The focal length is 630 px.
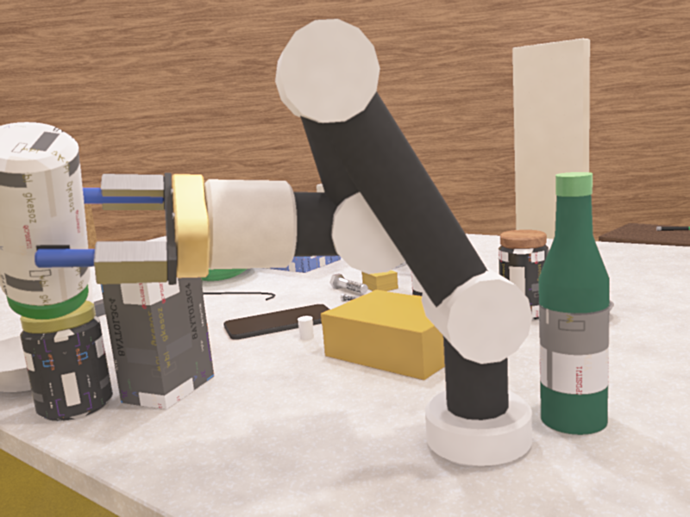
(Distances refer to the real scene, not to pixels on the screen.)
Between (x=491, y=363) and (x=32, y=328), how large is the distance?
0.466 meters

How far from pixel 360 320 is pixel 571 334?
0.270m

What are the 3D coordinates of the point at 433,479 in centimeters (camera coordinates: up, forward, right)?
(-18.2, 52.0, 7.3)

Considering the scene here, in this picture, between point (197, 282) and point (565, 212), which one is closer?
point (565, 212)

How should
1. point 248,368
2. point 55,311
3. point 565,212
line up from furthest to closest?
point 248,368 → point 565,212 → point 55,311

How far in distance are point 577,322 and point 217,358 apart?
0.469m

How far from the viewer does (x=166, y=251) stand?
18.16 inches

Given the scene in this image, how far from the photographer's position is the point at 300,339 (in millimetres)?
871

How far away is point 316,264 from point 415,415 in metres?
0.658

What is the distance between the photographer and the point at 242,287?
1.167m

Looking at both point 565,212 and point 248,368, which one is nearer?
point 565,212

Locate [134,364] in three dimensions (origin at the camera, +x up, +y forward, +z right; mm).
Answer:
(-116, 691, -229)

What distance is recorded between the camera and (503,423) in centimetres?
53.0

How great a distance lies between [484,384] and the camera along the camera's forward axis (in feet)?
1.742

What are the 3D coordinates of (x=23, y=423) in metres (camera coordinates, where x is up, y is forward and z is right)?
(-0.179, 0.684, -0.347)

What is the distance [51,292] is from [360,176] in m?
0.251

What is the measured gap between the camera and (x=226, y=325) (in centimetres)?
93.1

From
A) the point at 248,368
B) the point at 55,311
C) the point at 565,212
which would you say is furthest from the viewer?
the point at 248,368

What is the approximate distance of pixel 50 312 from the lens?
1.614 feet

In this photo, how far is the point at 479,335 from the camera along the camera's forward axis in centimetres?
50.8

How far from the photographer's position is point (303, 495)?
1.680 ft

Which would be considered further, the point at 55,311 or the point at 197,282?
the point at 197,282

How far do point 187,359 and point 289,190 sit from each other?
0.303 metres
